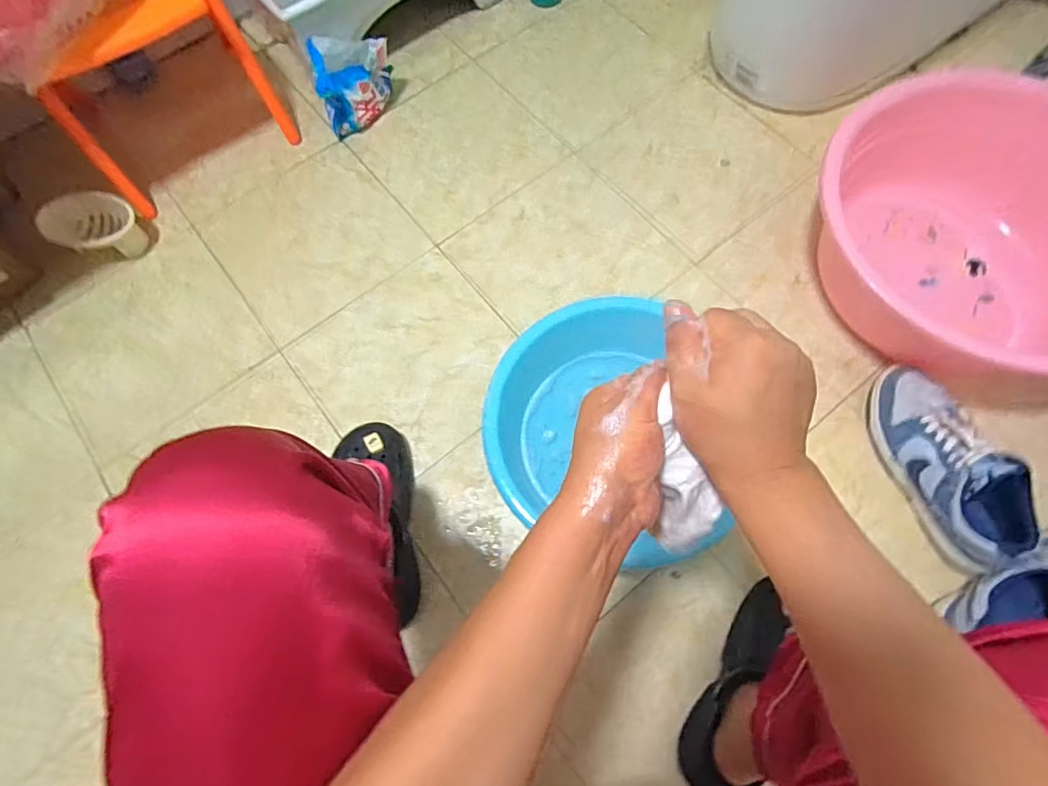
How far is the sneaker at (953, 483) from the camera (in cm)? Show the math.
Opposite edges: (890, 367), (1014, 560)
Actual size across the line of sight ≈ 30.6 cm
Size in the image = √((1014 − 890)² + (560 − 367)²) = 229 px
Focal length ≈ 540 px
Distance = focal length × actual size ÷ size in the image = 540 × 30.6 ÷ 229 = 72.2 cm
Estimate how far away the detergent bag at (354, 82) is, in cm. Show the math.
Opposite edges: (342, 40), (342, 140)
Actual size across the line of sight ≈ 17.9 cm
Size in the image = 140 − 40 = 100 px
Distance = focal length × actual size ÷ size in the image = 540 × 17.9 ÷ 100 = 96.7 cm
